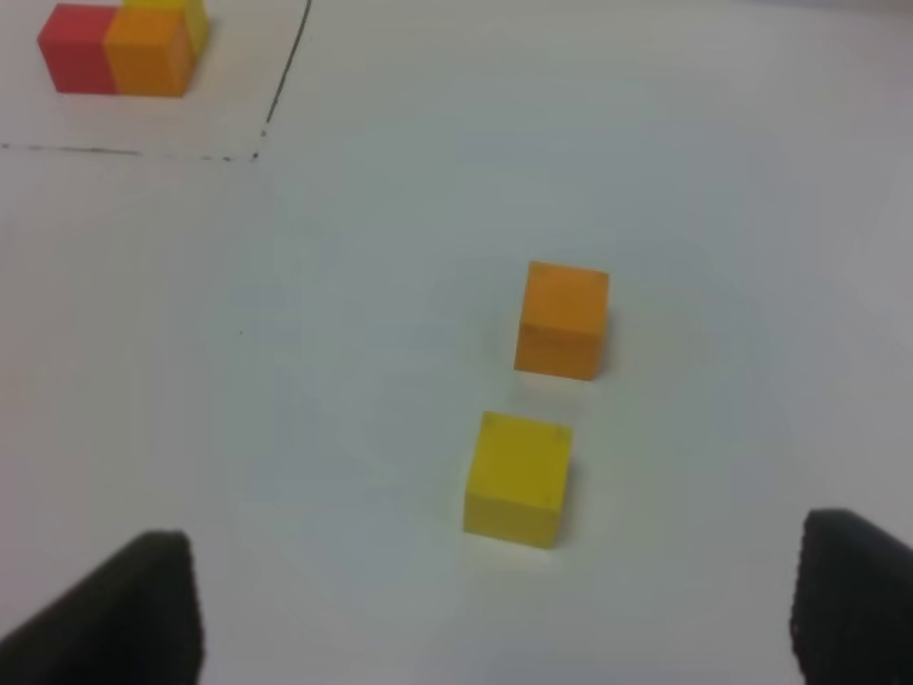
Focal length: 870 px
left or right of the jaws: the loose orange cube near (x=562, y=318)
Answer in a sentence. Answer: The loose orange cube near (x=562, y=318) is positioned to the gripper's right.
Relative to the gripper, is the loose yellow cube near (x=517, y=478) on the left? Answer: No.
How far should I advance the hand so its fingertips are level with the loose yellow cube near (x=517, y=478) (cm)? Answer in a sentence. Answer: In the pointing direction, the distance still to close between the jaws and the loose yellow cube near (x=517, y=478) is 21.3 cm.
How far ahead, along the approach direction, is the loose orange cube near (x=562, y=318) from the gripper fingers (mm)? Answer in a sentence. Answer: The gripper's remaining advance to be level with the loose orange cube near (x=562, y=318) is 288 mm.
